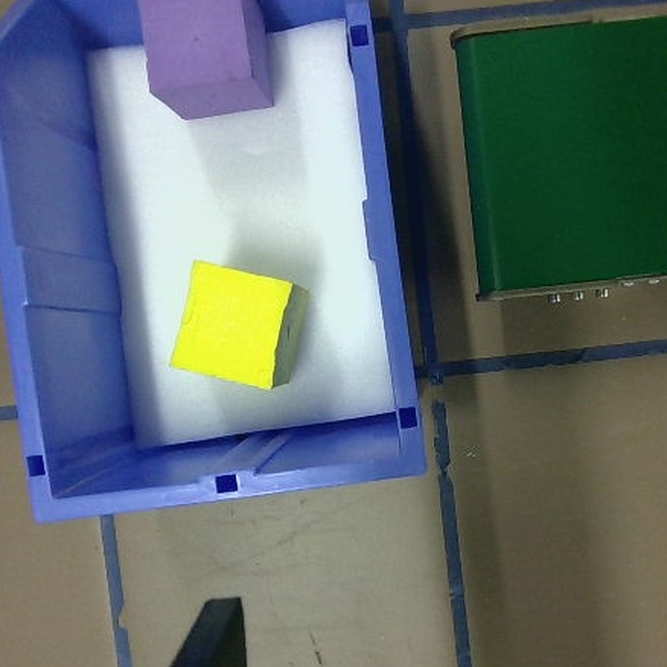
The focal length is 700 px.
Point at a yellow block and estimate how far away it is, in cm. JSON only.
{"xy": [236, 323], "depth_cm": 40.0}
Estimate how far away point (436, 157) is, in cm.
48.2
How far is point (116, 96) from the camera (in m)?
0.450
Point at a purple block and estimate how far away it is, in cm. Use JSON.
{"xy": [201, 57], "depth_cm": 39.7}
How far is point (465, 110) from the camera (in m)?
0.417
